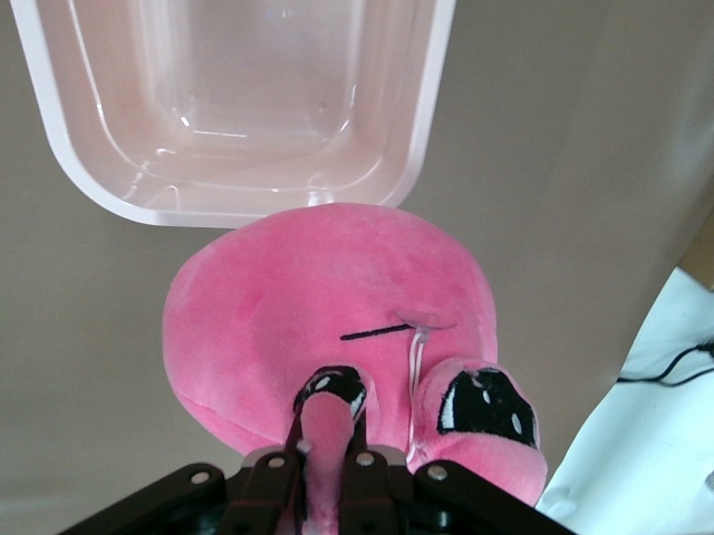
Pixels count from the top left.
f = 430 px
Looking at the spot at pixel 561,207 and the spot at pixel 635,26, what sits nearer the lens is the spot at pixel 635,26.
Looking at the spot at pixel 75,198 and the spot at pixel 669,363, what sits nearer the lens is the spot at pixel 75,198.
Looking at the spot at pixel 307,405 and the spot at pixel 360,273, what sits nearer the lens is the spot at pixel 307,405.
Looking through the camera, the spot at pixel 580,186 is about 49.6 cm away.
